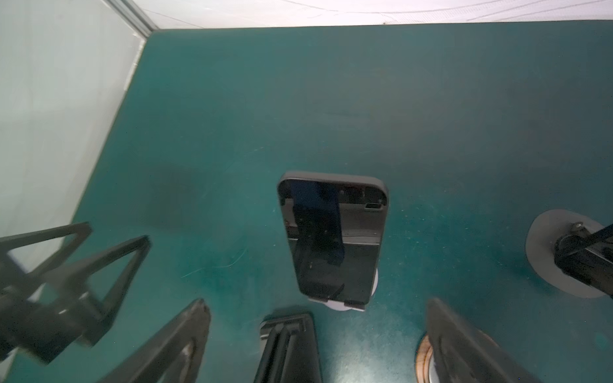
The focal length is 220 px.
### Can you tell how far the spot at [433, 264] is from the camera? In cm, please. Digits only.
26.2

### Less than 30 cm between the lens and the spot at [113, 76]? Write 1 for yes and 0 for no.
0

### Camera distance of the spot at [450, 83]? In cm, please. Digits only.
30.8

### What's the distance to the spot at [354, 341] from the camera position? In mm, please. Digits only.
264

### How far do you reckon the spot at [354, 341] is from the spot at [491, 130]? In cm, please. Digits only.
30.5

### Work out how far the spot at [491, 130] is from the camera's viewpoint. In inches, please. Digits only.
11.0

